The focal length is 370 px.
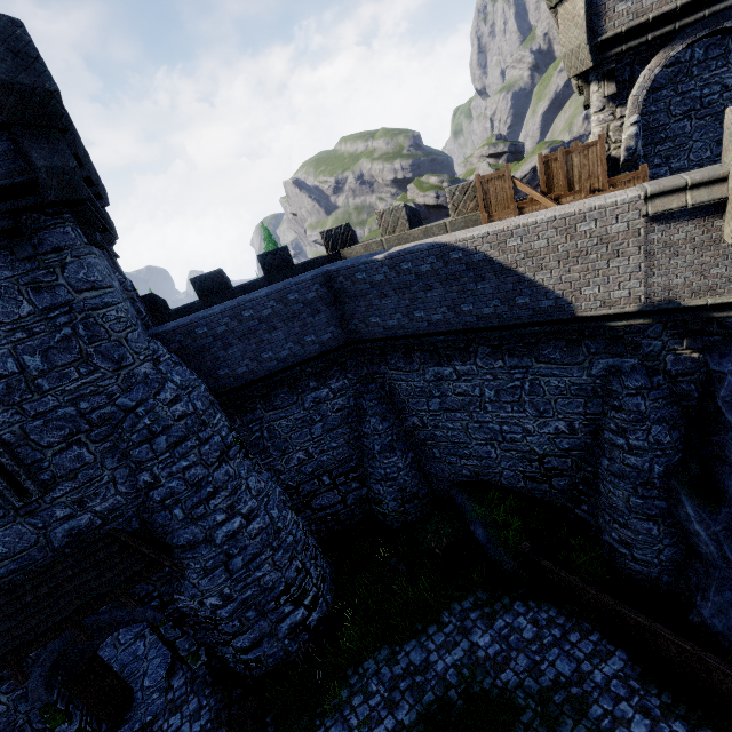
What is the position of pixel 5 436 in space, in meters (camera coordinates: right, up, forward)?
(-8.15, -1.59, 8.27)

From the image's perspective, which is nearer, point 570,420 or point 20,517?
point 20,517

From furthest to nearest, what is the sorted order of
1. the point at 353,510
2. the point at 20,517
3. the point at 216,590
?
1. the point at 353,510
2. the point at 216,590
3. the point at 20,517

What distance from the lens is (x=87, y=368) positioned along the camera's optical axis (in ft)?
28.8

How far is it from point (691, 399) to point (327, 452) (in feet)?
37.7

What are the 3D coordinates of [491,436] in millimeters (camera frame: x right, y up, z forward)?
(4382, -2461, 12805)

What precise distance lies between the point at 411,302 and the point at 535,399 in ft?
16.1

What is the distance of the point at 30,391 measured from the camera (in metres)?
8.32

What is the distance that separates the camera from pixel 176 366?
1019 centimetres

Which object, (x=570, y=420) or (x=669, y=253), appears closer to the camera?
(x=669, y=253)

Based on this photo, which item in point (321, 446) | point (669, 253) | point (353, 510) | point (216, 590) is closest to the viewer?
point (669, 253)

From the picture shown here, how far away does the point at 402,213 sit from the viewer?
14.2 metres

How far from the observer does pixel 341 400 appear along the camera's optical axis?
14078 mm

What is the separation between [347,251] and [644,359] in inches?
444

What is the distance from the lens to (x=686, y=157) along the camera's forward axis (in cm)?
1302

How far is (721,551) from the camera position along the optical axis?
29.5 feet

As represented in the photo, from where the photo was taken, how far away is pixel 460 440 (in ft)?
44.4

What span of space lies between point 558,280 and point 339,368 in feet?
25.3

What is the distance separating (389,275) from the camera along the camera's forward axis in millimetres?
10977

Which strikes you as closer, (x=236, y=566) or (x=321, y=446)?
(x=236, y=566)

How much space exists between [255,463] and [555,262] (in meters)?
10.2

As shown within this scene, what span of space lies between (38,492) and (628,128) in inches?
710

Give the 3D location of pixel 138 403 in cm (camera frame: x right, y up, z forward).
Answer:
(-576, -94, 929)
